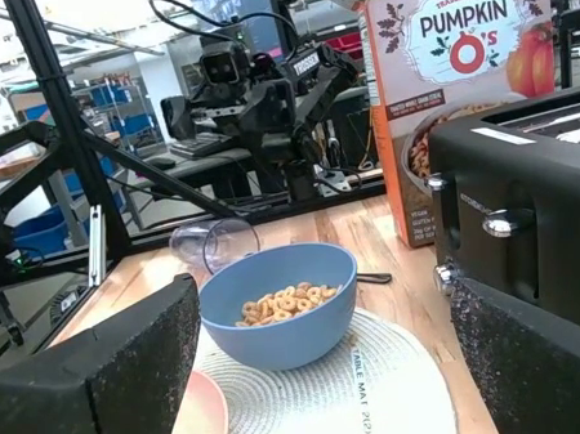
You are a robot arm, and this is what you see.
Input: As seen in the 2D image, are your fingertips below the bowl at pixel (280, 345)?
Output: No.
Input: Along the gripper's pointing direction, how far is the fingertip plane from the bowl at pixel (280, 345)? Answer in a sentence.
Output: The along-axis distance from the fingertips to the bowl at pixel (280, 345) works out to 17.0 centimetres.
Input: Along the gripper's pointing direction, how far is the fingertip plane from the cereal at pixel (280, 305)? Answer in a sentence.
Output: The along-axis distance from the fingertips to the cereal at pixel (280, 305) works out to 24.0 centimetres.
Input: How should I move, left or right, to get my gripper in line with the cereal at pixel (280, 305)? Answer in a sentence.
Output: In the photo, the cereal at pixel (280, 305) is found to the left of the gripper.
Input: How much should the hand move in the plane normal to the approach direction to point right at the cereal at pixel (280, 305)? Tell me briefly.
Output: Go 1.7 centimetres left and 15.1 centimetres down.
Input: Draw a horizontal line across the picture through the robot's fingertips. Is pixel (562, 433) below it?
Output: Yes.
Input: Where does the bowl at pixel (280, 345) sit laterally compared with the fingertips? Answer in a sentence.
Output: In the left-right direction, the bowl at pixel (280, 345) is displaced from the claw by 1.6 centimetres left.
